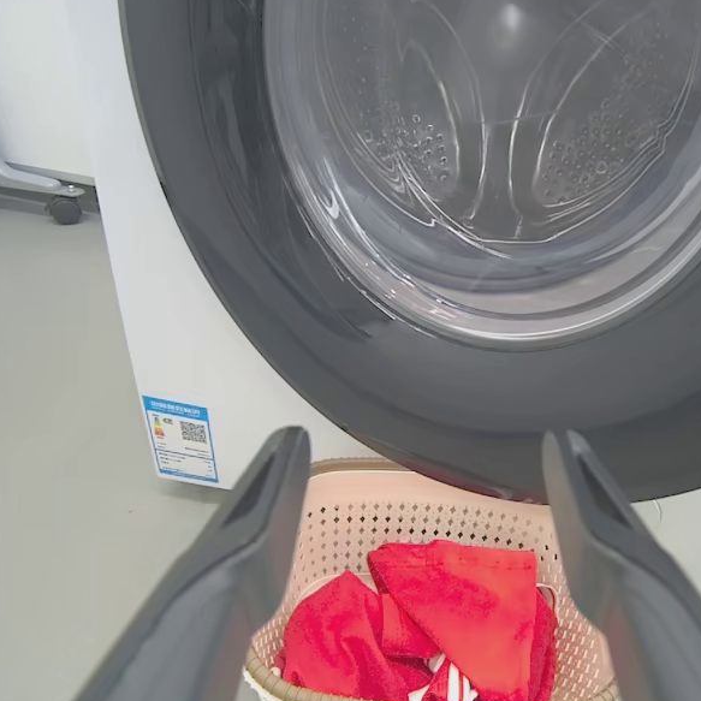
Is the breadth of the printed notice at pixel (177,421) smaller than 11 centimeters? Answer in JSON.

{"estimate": true}

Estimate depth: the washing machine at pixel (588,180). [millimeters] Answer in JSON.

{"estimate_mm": 416}

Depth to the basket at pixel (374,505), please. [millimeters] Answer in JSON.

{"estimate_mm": 505}

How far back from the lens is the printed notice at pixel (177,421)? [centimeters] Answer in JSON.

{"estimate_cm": 56.7}

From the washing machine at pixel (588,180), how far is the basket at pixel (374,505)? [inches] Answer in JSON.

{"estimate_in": 12.2}

